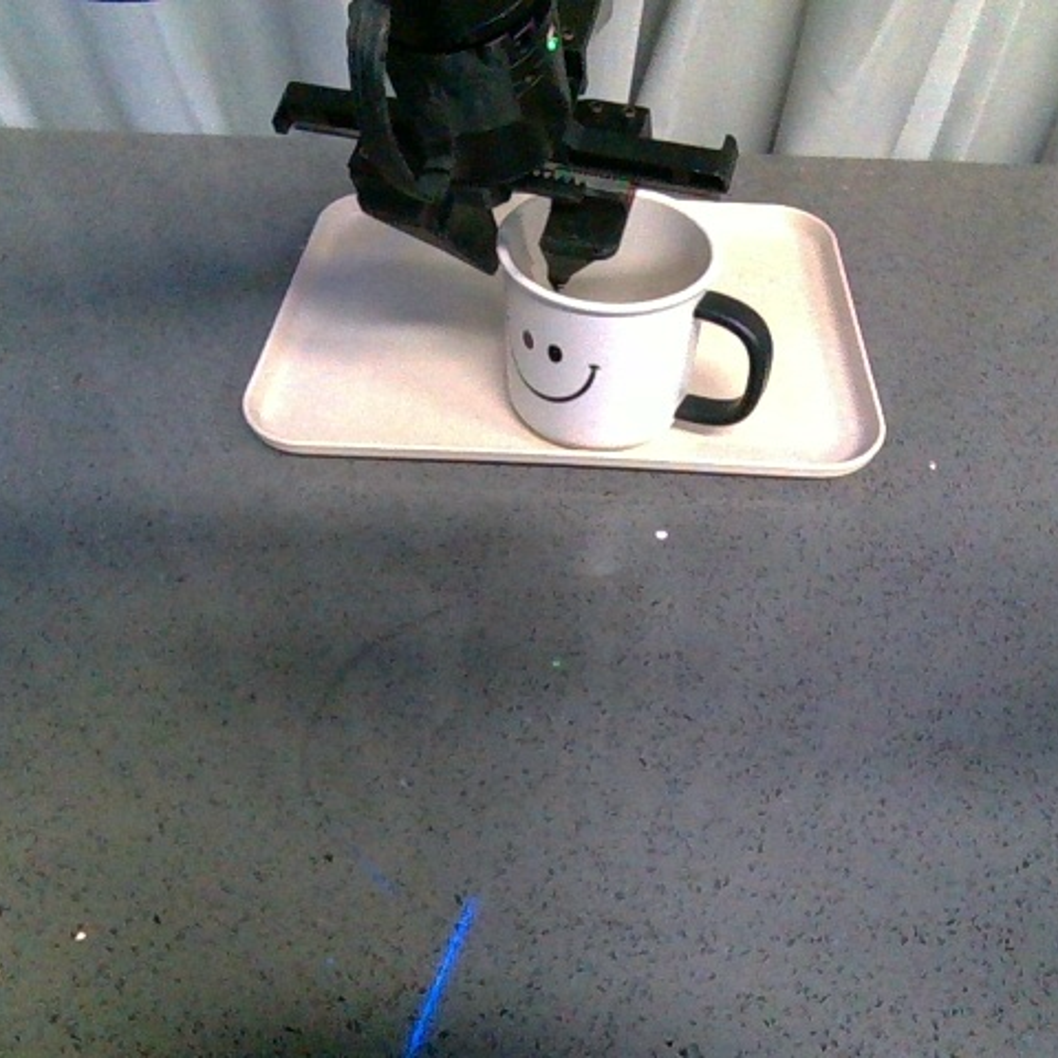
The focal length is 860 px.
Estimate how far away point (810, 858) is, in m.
0.300
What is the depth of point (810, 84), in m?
0.574
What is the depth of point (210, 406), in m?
0.433
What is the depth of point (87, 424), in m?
0.431
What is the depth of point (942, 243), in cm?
53.5
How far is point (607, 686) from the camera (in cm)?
33.8
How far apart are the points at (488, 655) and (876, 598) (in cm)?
16.7
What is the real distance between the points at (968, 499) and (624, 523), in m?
0.164
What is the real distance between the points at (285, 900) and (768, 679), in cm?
19.4
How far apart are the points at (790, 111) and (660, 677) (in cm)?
45.8
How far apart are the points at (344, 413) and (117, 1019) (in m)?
0.253
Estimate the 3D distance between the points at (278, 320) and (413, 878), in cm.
30.3
